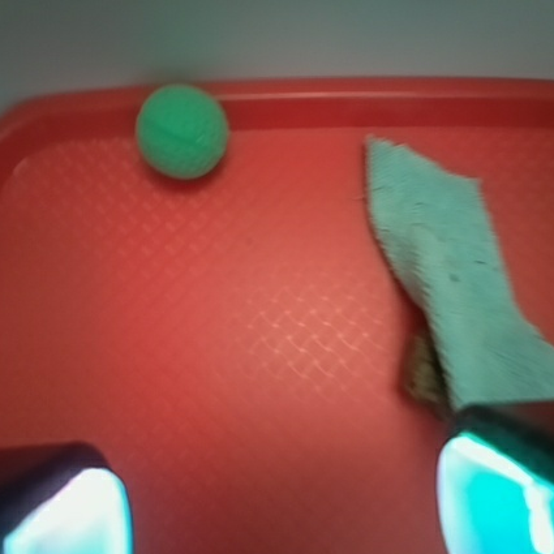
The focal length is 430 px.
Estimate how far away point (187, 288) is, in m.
0.198
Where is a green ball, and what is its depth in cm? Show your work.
Pixel: (181, 123)
Endpoints: (139, 117), (225, 146)
Size in pixels = √((225 - 139)² + (146 - 117)²) = 91 px
True size ≈ 4.0 cm
Distance = focal length × true size / size in pixels = 430 × 4.0 / 91 = 18.9 cm
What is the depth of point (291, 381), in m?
0.192
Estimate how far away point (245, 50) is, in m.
0.191
